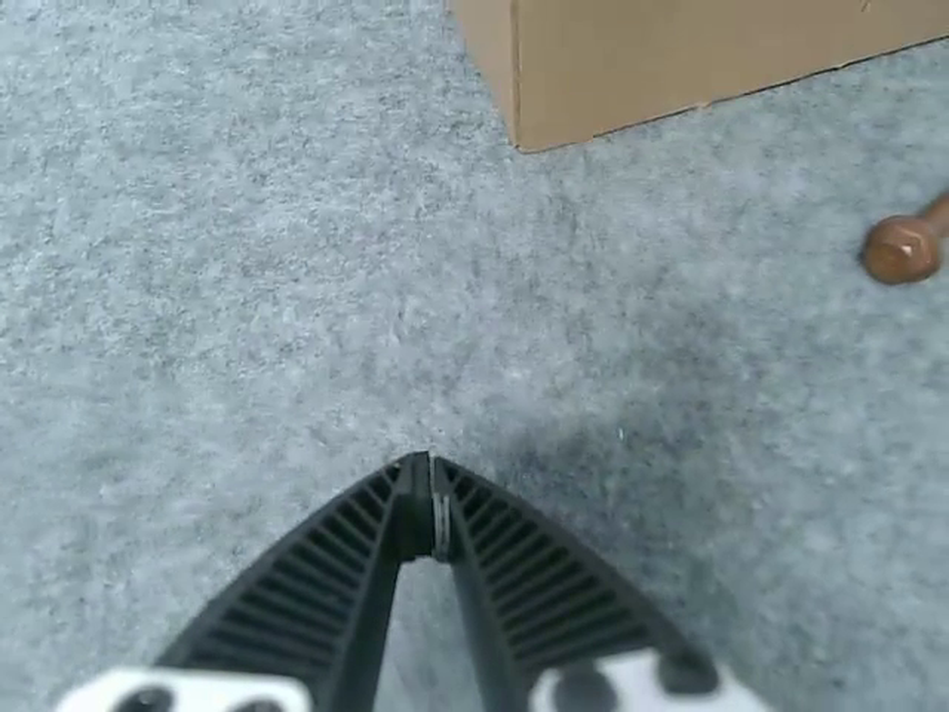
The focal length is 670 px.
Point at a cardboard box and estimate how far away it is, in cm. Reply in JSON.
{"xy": [579, 70], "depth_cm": 20.6}
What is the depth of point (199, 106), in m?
0.253
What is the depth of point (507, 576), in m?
0.092
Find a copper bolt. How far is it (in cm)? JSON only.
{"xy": [900, 252], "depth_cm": 18.9}
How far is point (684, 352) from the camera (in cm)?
19.5
